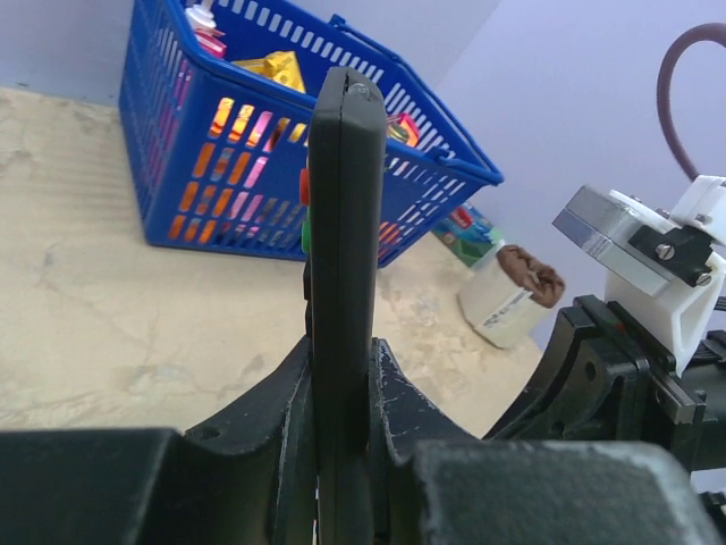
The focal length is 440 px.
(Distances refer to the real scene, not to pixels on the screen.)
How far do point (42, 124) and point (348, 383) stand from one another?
0.507 metres

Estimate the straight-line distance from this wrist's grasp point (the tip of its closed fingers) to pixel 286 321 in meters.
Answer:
0.326

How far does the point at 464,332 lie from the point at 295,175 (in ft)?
1.235

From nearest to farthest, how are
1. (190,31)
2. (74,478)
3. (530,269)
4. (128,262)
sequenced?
(74,478)
(190,31)
(128,262)
(530,269)

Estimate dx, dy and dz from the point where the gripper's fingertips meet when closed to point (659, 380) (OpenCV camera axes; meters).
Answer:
(0.123, 0.017, 0.025)

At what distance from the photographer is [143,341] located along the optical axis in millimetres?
357

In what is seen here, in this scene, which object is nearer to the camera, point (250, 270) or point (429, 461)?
point (429, 461)

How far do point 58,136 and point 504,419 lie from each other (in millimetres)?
495

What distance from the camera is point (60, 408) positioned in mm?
291

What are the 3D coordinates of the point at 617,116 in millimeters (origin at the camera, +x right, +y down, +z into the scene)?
(401, -258, 709)

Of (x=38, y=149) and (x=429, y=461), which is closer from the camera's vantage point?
(x=429, y=461)

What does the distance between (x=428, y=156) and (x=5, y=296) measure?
0.373m

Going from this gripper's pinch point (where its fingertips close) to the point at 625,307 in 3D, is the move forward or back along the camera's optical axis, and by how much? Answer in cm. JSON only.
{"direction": "forward", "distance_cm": 5.6}

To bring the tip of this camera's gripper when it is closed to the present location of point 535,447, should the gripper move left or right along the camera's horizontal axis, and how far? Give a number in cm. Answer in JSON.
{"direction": "right", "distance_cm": 2.0}

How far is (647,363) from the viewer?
0.172m

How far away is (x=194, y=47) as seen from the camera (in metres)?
0.284

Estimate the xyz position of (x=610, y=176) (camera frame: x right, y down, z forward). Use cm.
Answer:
(39.7, -16.4, 72.3)

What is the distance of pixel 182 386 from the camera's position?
13.78 inches

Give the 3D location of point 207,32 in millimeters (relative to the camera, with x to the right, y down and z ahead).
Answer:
(-164, -245, 441)

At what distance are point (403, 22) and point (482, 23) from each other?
20.4 cm

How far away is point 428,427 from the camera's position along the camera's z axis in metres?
0.077

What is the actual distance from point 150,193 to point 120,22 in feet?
0.800

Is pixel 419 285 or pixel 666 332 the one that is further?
pixel 419 285

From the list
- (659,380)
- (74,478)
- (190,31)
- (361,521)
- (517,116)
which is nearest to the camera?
(74,478)

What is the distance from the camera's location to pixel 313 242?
8.6 cm

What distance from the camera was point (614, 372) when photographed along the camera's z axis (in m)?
0.173

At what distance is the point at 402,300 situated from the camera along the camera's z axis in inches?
24.41
